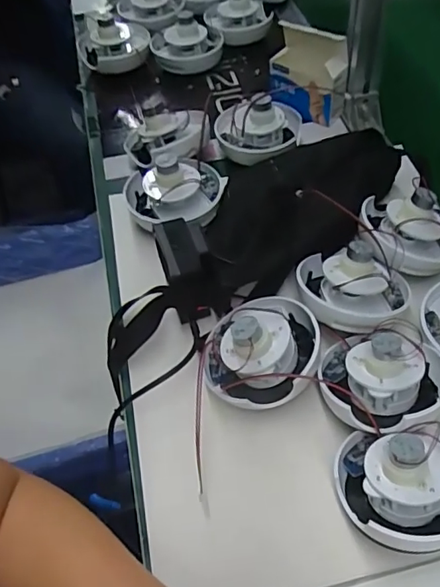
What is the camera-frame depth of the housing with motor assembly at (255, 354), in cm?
44.0
